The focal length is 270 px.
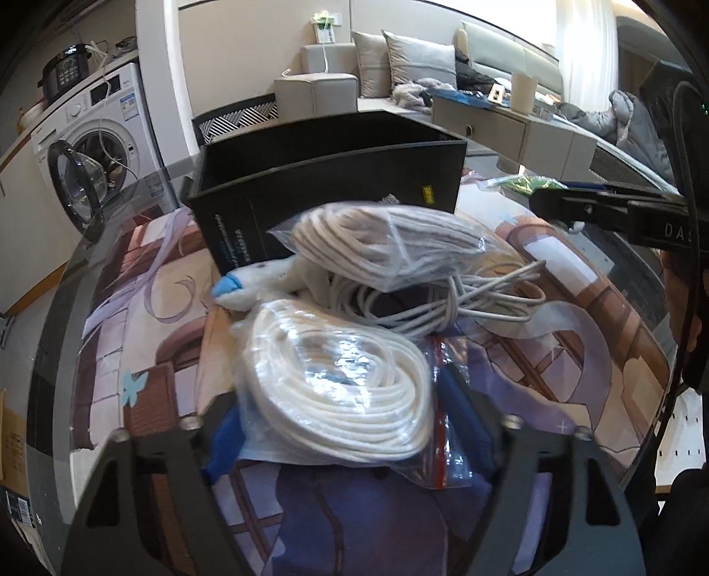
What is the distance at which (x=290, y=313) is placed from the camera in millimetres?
111

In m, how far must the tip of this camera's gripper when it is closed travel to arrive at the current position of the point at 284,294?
0.051

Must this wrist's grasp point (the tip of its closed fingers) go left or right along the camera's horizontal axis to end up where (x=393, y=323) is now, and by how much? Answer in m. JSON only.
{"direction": "right", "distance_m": 0.019}

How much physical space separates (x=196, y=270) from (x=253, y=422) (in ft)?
0.459

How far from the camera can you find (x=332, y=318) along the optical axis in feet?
0.381

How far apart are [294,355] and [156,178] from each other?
0.502 meters

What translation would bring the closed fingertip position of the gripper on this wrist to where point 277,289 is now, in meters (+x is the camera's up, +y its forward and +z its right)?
(0.037, 0.007, -0.039)

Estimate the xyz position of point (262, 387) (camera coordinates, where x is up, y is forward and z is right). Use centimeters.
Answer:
(-3.2, 8.6, -3.1)

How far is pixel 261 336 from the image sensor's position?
98mm

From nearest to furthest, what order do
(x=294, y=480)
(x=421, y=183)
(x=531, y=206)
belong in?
1. (x=294, y=480)
2. (x=531, y=206)
3. (x=421, y=183)

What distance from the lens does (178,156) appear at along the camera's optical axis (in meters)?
0.893

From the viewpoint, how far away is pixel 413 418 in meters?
0.094

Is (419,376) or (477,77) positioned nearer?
(419,376)

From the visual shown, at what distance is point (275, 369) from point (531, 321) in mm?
148

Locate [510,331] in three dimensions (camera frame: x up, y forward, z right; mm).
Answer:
(-22, 140, 93)

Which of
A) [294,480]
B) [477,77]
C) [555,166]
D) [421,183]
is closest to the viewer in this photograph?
[294,480]

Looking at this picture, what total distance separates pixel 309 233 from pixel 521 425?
0.339 feet

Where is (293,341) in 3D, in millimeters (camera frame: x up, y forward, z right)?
(-18, 101, -23)

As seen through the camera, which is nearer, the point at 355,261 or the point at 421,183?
the point at 355,261

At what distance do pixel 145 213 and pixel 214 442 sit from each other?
1.123ft

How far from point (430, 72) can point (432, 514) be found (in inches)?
66.45

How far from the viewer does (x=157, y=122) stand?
2.398 ft

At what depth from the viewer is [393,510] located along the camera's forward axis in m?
0.085

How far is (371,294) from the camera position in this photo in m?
0.137

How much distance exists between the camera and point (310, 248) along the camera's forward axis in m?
0.107

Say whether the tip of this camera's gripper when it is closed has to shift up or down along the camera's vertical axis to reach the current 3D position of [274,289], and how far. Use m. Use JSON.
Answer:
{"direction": "up", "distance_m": 0.037}

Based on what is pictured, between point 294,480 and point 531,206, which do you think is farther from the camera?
point 531,206
